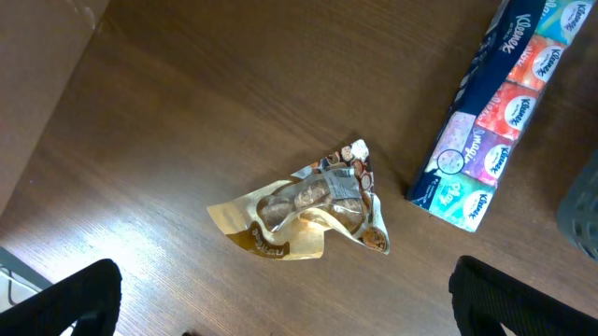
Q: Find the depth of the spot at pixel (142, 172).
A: approx. 0.442 m
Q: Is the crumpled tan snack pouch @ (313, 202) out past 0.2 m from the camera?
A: yes
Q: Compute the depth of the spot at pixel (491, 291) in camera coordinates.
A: approx. 0.073 m
